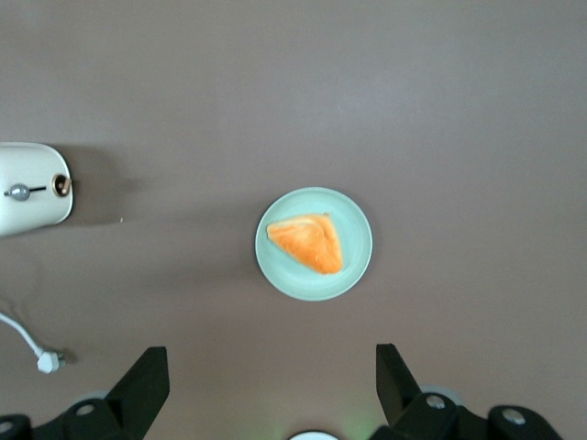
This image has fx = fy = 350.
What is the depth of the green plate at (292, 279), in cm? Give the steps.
Actual size ≈ 20.3 cm
Opposite edges: (255, 243), (371, 243)
Apparent size = 371 − 255 = 116 px
Distance from the camera = focal length × actual size ÷ apparent size = 350 × 20.3 ÷ 116 = 61.2 cm
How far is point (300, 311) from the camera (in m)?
0.66
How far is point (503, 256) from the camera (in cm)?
63.1
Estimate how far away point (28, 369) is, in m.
0.69
